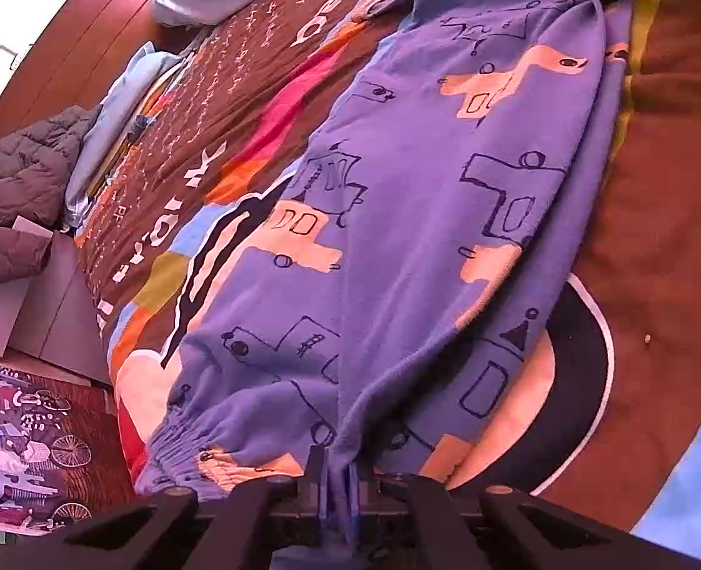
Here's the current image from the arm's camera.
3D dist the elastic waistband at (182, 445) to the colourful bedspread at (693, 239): 20.8cm
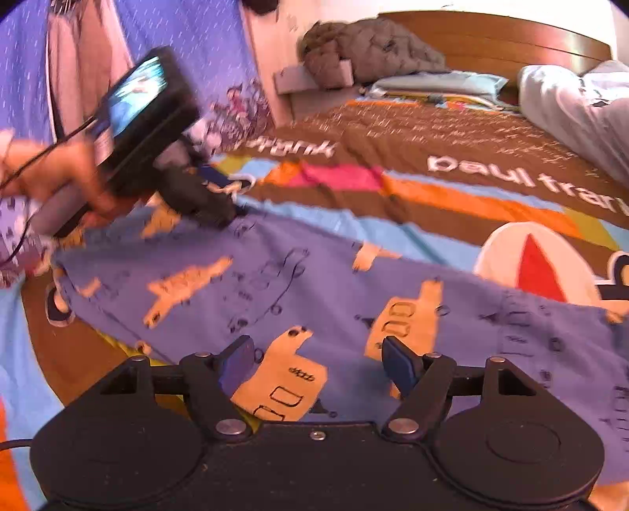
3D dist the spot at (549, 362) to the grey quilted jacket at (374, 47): 144.0cm
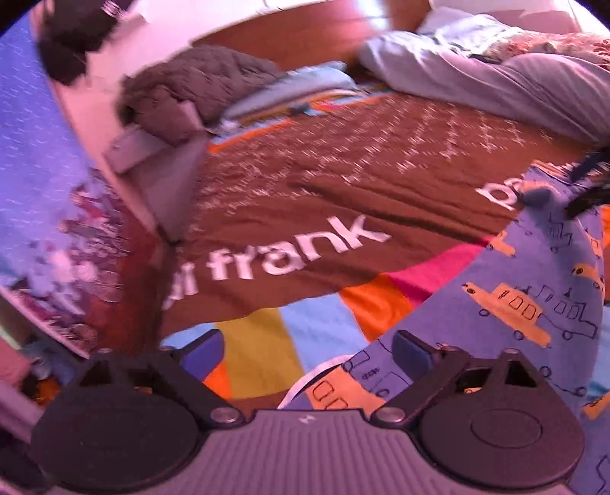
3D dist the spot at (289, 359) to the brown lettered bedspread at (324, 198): 26.1cm
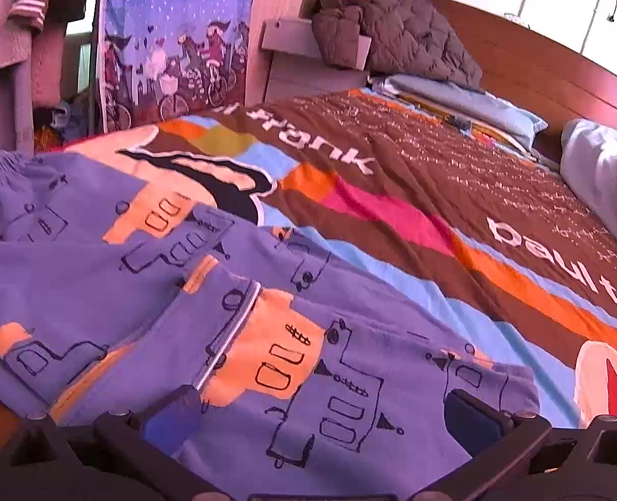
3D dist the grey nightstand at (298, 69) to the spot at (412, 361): 140.4cm
